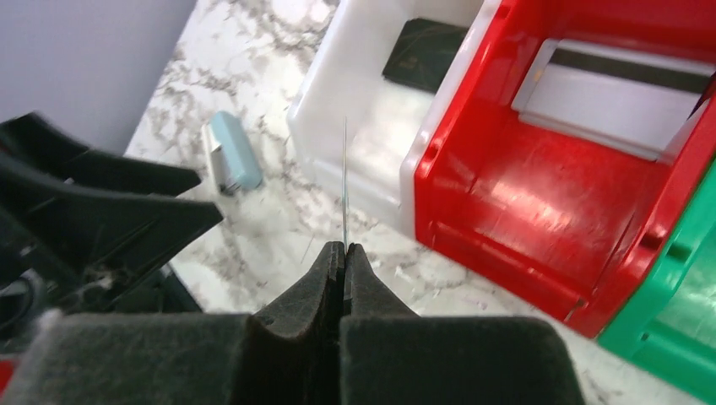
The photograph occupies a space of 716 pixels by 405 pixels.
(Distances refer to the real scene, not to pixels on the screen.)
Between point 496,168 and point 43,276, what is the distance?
28.0 centimetres

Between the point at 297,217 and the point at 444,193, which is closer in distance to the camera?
the point at 444,193

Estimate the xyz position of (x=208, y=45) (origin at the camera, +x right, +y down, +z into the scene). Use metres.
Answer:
(-0.205, -0.217, 0.494)

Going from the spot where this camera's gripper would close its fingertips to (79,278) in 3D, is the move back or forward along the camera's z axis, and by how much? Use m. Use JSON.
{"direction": "forward", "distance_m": 0.040}

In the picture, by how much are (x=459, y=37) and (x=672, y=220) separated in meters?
0.203

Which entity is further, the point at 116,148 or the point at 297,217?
the point at 116,148

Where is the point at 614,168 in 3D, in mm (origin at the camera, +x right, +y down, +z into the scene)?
(161, -23, 230)

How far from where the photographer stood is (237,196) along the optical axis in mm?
414

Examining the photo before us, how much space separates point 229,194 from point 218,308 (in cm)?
12.6

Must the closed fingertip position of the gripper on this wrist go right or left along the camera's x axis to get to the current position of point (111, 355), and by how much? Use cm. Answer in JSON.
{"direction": "left", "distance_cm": 1.6}

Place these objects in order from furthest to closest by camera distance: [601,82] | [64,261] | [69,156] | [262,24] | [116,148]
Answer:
[116,148], [262,24], [69,156], [601,82], [64,261]

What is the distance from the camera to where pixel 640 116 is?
0.714ft

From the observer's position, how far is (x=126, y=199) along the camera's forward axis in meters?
0.200

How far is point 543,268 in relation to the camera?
0.703 ft

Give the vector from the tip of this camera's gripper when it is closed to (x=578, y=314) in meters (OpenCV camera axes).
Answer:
(0.123, 0.040, 0.046)

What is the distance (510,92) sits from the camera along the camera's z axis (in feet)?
0.820

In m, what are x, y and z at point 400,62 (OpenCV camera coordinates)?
(0.035, -0.123, 0.317)

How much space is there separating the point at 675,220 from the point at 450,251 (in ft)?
0.387

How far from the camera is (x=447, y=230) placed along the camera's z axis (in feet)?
0.778

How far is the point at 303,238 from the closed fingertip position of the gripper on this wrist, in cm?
21.2

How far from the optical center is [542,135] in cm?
25.4

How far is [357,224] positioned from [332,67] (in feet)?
0.437

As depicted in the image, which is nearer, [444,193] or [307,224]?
[444,193]

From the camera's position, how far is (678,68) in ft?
0.691

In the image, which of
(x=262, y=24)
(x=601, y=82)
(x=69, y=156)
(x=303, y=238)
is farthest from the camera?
(x=262, y=24)

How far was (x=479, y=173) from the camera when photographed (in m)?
0.269

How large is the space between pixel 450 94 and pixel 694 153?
0.118 metres
